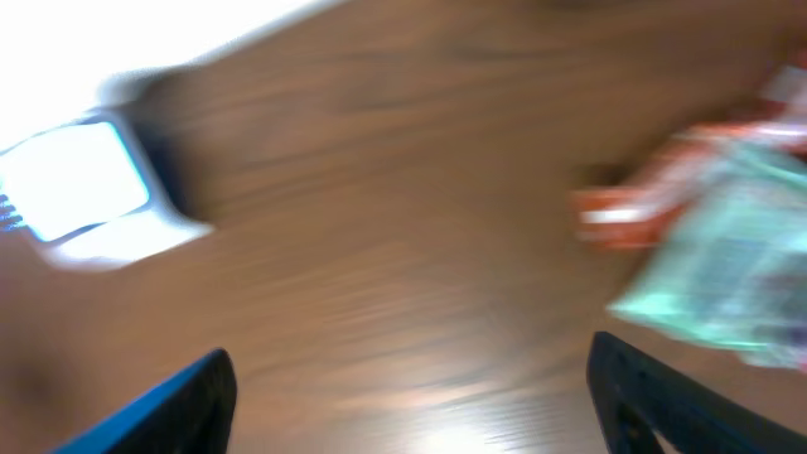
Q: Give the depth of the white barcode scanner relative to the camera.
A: It's about 14.0 in away.
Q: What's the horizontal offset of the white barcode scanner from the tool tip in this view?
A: Estimate: 10.7 in to the left.
